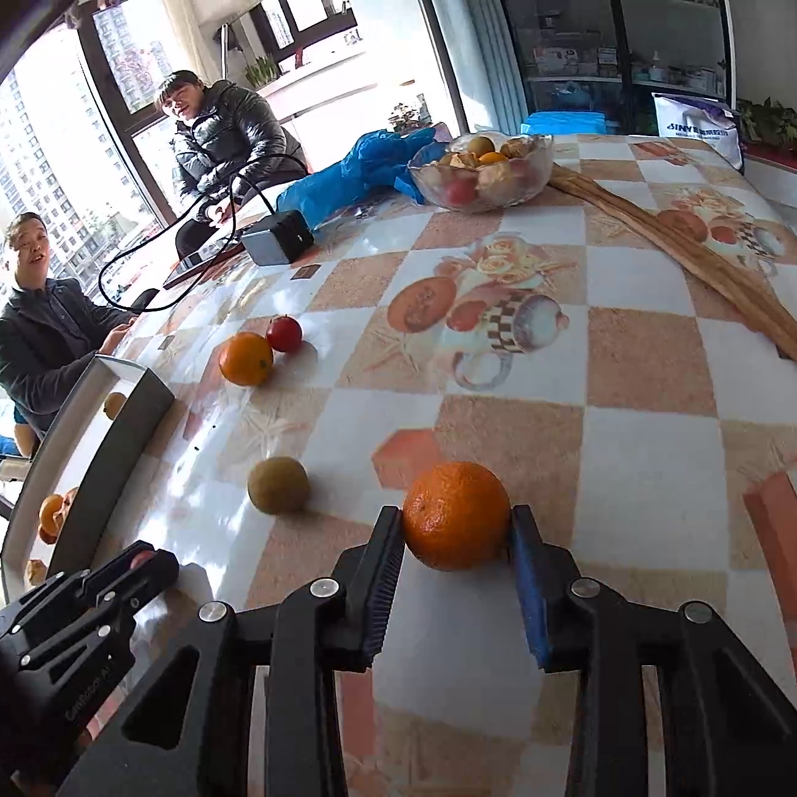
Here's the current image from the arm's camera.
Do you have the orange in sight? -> yes
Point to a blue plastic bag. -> 354,168
